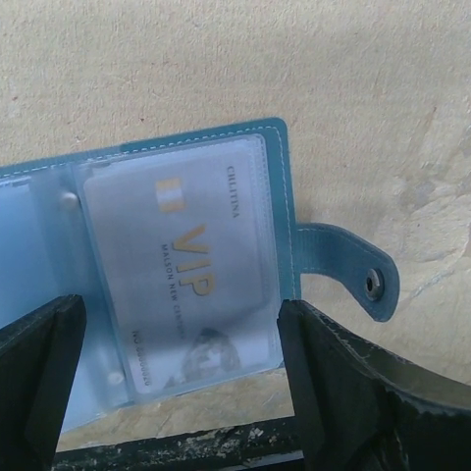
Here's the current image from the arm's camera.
Is a 0.01 metres forward movement of the gripper going to overshoot the pale credit card with the fingertips? Answer yes or no. No
Based on the image, should the gripper go right or left to steer clear of the card holder seen at (146, 226)? Right
Where the card holder seen at (146, 226) currently is, that's where the pale credit card seen at (178, 201) should go; what's the move in the camera's left/right, up/down and forward/back directions? Left 0.01 metres; down 0.01 metres; forward 0.00 metres
